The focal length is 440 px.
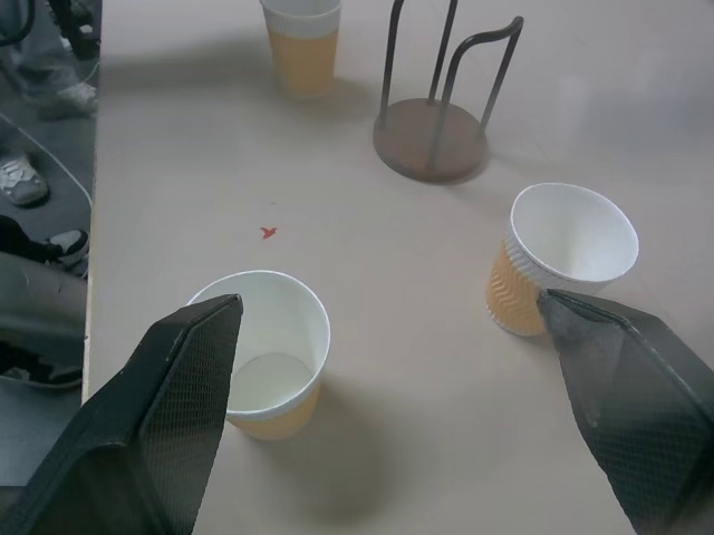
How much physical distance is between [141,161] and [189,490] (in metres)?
0.369

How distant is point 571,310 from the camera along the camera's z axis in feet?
0.290

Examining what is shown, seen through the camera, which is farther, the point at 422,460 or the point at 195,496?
the point at 422,460

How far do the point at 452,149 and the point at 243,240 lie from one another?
0.205 metres

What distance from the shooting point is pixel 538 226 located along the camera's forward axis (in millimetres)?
283

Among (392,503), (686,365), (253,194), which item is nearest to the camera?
(686,365)

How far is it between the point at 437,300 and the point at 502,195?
125mm

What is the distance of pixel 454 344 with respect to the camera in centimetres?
30.3

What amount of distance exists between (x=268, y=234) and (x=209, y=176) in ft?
0.267

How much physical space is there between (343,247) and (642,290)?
235 mm

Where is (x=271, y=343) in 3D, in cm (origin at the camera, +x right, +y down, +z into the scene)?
(-5.2, 4.8, 28.3)

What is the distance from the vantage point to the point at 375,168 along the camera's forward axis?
1.267ft

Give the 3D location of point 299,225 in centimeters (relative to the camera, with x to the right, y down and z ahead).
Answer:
(-4.1, -3.4, 34.7)

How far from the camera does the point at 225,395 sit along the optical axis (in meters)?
0.090

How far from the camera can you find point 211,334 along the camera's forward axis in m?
0.083

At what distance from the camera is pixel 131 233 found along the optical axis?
1.107 ft

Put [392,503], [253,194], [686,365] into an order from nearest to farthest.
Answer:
[686,365], [392,503], [253,194]

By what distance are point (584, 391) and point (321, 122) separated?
0.375m

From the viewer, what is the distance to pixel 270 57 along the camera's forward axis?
0.465m

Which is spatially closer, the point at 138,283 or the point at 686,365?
the point at 686,365

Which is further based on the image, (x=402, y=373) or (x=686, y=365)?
(x=402, y=373)

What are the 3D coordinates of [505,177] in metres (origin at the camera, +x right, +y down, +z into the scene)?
(0.137, -0.081, 0.392)

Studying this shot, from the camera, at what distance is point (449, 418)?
277mm
